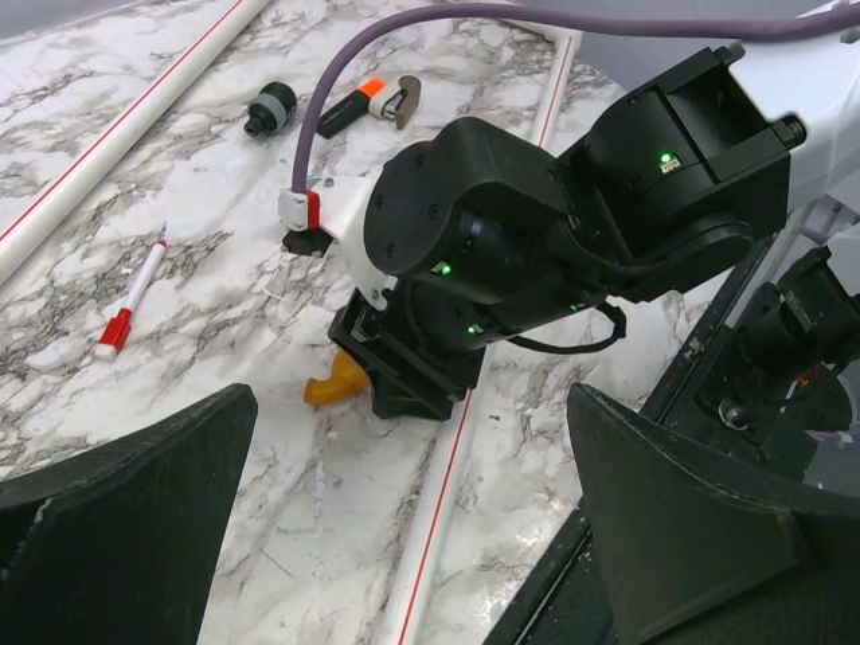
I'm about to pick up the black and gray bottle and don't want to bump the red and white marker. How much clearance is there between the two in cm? approx. 14 centimetres
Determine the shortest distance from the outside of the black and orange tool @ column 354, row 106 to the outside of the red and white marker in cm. approx. 20 centimetres
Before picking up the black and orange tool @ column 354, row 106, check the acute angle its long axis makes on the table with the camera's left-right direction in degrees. approx. 56°
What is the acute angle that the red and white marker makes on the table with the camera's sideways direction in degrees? approx. 79°
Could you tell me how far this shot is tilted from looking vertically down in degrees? approx. 32°
